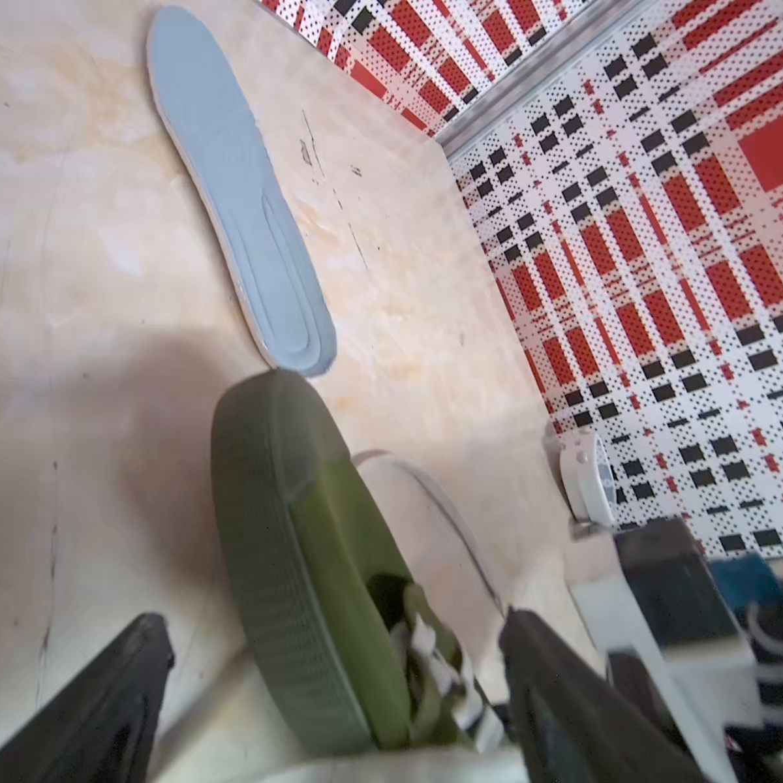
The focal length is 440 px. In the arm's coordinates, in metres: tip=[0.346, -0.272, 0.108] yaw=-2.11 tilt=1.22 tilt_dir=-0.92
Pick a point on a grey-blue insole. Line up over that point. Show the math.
Grey-blue insole: at (203, 104)
Spot straight below the gripper: (137, 662)
Error right in the image ≈ -0.037 m (measured parallel to the ground, though from here the point appears right of the landing spot)
Error up in the image ≈ 0.275 m
Image right, in the arm's axes = (cos(yaw), sin(yaw)) = (cos(-2.11), sin(-2.11)) = (-0.513, -0.858)
Image up, in the arm's axes = (-sin(yaw), cos(yaw)) = (0.858, -0.513)
Move = error right · image right + error up · image up = -0.037 · (-0.513, -0.858) + 0.275 · (0.858, -0.513) = (0.255, -0.109) m
Goal = tip + move = (0.346, -0.272) + (0.255, -0.109) = (0.601, -0.381) m
Length of the move = √(0.255² + (-0.109)²) = 0.277 m
Lined up before moving (within 0.02 m)? 0.277 ≥ 0.02, so no
